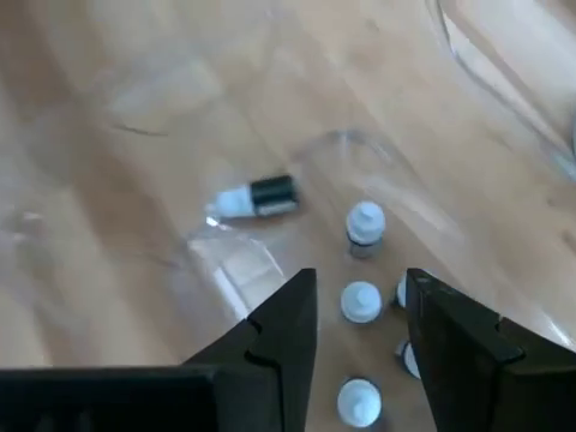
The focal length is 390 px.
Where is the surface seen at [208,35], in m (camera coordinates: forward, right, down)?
(0.274, -0.054, -0.124)

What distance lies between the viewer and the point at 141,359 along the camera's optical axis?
207 mm

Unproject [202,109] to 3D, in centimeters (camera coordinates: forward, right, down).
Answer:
(25.4, -5.4, -6.8)

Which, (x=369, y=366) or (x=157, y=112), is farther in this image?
(x=157, y=112)

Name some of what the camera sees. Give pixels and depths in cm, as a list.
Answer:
- standing bottles [364,226]: 17.4 cm

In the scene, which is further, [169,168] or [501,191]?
[169,168]

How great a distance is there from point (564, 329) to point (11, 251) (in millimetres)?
306

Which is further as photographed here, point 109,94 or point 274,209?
point 109,94

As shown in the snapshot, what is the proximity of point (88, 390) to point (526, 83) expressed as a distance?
28.4 centimetres

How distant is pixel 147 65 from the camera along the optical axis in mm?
270

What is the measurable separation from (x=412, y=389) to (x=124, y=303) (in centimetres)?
15.7

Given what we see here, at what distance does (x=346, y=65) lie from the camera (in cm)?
25.5

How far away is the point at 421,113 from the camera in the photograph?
0.24 metres

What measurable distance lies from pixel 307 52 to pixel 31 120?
18.3 cm

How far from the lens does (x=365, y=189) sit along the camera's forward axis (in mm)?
225

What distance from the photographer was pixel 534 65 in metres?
0.24

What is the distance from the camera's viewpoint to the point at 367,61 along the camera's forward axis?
0.26 m

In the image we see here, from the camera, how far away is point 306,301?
0.08m
